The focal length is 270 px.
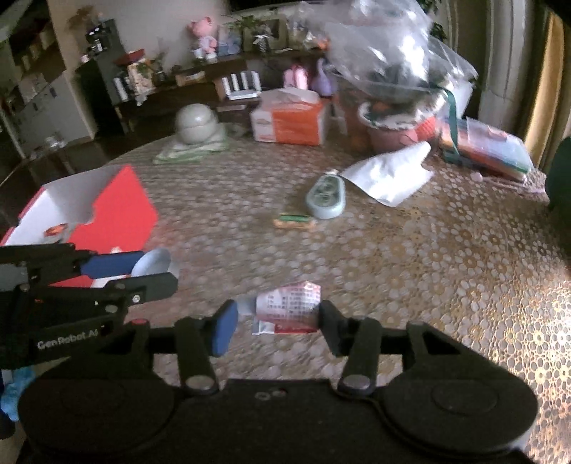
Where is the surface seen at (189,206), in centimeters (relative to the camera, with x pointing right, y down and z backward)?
(-14.1, -5.8, -39.5)

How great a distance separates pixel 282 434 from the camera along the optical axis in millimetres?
41

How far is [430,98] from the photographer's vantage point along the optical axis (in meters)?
0.30

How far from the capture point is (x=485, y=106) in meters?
1.07

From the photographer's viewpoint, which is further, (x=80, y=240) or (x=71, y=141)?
(x=71, y=141)

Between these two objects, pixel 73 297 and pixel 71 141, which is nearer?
pixel 73 297

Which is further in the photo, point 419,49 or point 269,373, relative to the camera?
point 419,49

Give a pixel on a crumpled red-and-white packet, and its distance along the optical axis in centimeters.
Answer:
(287, 311), 13.6 centimeters

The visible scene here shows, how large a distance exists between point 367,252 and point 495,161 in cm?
31.6

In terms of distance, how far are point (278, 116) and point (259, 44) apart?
1440 mm

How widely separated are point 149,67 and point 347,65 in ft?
7.63

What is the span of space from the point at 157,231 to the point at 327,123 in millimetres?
353

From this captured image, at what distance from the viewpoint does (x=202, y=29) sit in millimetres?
1432

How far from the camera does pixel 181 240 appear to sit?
34.8 centimetres

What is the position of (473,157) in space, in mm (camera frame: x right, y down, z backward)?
(339, -152, -356)

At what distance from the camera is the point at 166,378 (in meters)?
0.22

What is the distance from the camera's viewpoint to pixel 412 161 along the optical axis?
340 millimetres

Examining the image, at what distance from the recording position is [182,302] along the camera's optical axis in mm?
281
